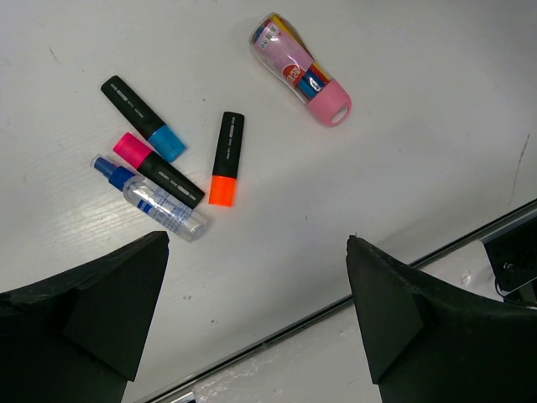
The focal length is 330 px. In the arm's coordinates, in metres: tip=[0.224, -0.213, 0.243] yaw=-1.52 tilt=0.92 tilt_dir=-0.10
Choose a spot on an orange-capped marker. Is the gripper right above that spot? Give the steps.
Orange-capped marker: at (230, 138)
Where the gripper would land: (225, 223)
Offset right in the picture ≈ 0.004 m
Offset up in the picture ≈ 0.093 m
Picture right, in the arm's axes = (cos(yaw), sin(yaw)) = (cos(-1.52), sin(-1.52)) = (0.051, -0.999)
Picture up, in the arm's axes = (-sin(yaw), cos(yaw)) = (0.999, 0.051)
Move = offset right * picture right + offset up * picture up = 0.004 * (0.051, -0.999) + 0.093 * (0.999, 0.051) = (0.093, 0.001) m
New position = tip + move = (0.224, -0.213) + (0.093, 0.001) = (0.317, -0.212) m
Length of the move = sqrt(0.093^2 + 0.001^2) = 0.093 m
Lined up (within 0.02 m)? 0.093 >= 0.02, so no
